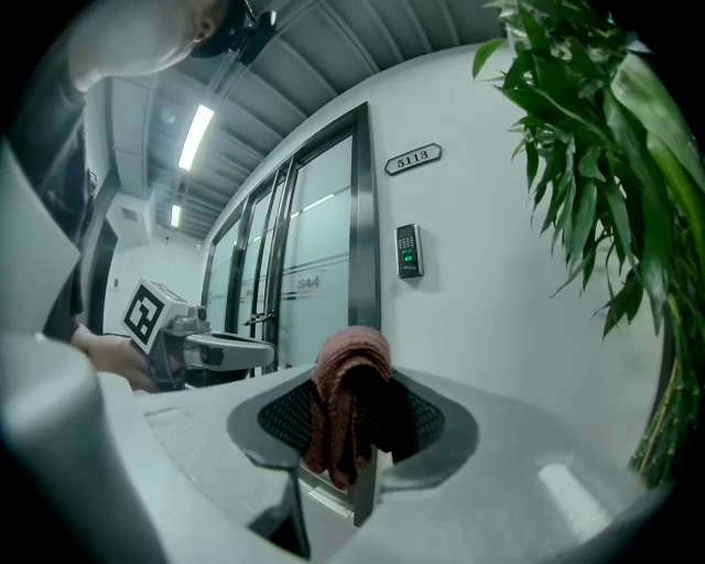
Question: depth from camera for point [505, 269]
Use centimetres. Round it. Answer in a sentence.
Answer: Its depth is about 39 cm.

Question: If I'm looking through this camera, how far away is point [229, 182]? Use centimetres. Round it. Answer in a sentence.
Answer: It's 246 cm away.

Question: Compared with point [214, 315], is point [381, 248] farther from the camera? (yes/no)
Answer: No.

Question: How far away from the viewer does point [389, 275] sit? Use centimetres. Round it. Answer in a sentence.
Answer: Point [389, 275] sits about 60 cm away.

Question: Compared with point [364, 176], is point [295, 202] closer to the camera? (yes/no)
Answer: No.

